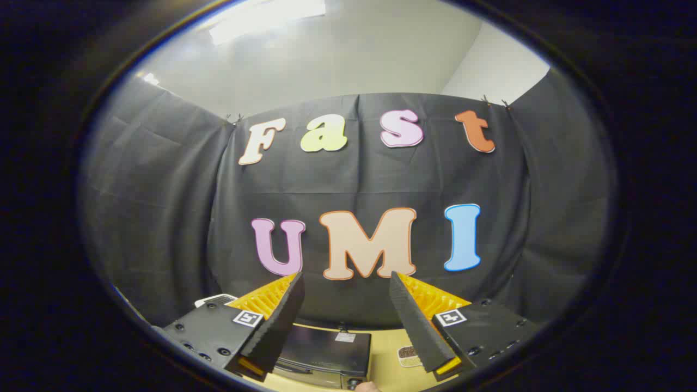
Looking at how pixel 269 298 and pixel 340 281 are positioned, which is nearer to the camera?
pixel 269 298

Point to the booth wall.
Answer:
[163, 218]

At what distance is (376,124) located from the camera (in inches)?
29.53

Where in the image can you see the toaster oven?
(324, 356)

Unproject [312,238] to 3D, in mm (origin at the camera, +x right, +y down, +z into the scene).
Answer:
(-162, 163, 698)

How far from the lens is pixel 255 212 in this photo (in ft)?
2.516

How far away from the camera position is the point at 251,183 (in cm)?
79.8

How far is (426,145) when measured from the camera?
2.272ft

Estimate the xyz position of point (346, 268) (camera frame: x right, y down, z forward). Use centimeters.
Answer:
(-2.2, 29.1, 65.3)

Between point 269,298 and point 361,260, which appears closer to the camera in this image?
point 269,298

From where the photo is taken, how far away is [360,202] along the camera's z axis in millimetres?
692

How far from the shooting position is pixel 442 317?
0.201 feet

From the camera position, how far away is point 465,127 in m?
0.675

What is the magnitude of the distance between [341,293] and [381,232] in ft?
1.091

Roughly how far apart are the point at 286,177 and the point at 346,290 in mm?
614

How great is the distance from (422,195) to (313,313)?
2.460ft

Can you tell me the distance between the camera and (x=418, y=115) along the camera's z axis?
729 mm

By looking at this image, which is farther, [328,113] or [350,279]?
[328,113]

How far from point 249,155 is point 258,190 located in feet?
0.835

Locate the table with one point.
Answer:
[386, 361]
